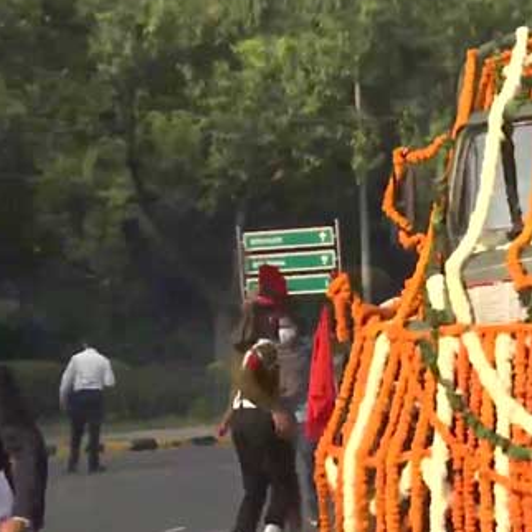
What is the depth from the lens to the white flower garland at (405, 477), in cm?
1377.3
